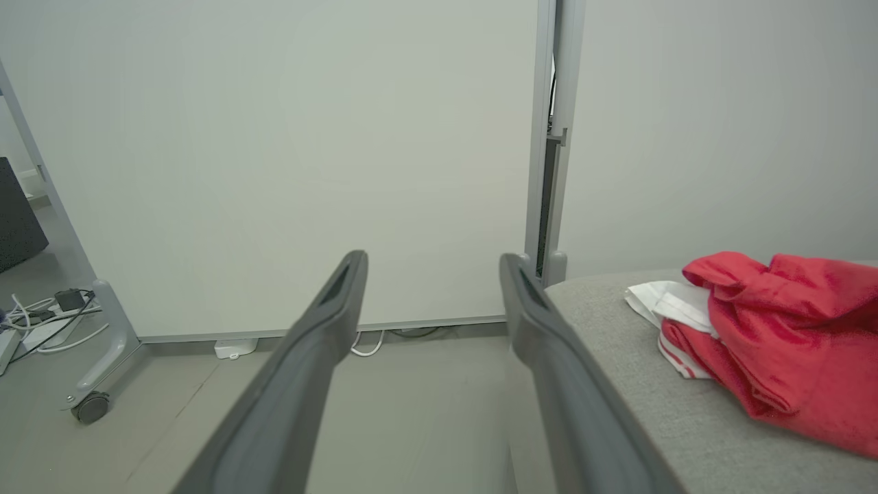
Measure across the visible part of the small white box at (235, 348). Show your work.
True size: about 9.8 cm
Opposite edges: (215, 350), (256, 347)
Size in the image = sqrt((256 - 215)^2 + (350 - 347)^2) = 41 px
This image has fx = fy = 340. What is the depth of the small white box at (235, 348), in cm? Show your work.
Distance = focal length * true size / size in the image = 340 * 9.8 / 41 = 81.3 cm
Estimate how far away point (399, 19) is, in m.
0.541
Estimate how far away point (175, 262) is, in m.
0.716
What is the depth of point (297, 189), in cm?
65.7
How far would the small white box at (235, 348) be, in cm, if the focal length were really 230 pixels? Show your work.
Distance = focal length * true size / size in the image = 230 * 9.8 / 41 = 55.0 cm
